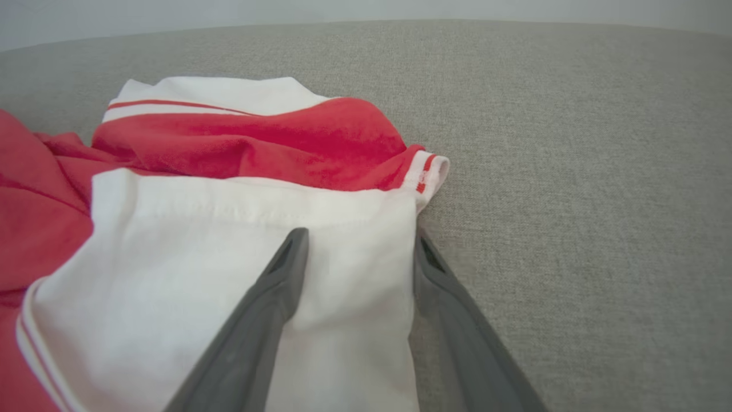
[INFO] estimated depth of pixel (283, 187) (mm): 121
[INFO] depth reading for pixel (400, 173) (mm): 130
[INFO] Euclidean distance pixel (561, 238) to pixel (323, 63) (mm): 202
